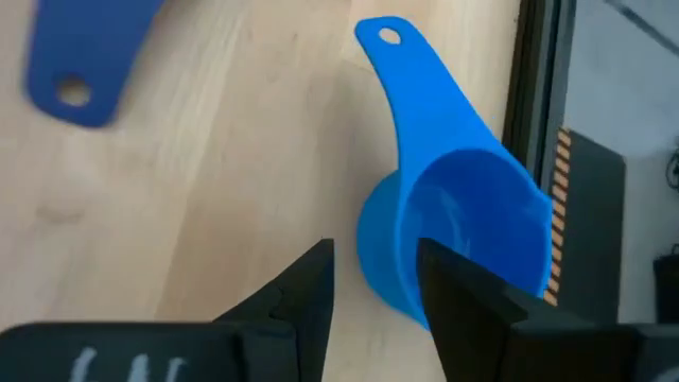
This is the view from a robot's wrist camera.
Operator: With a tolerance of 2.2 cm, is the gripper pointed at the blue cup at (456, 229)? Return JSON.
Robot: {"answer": false}
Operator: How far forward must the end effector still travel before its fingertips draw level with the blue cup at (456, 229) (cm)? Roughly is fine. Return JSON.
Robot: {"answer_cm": 6}
